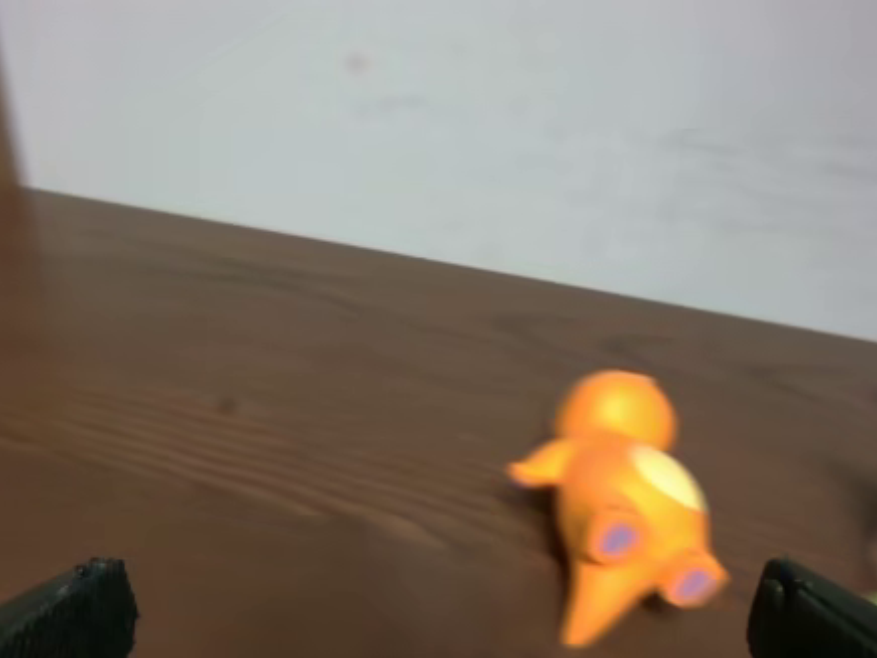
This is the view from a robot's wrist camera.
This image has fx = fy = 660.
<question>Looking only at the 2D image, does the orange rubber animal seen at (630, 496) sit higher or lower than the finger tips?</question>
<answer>higher</answer>
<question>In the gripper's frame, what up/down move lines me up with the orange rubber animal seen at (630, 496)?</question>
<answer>down by 9.8 cm</answer>
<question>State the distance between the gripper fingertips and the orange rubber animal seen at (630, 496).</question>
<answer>19.8 cm</answer>
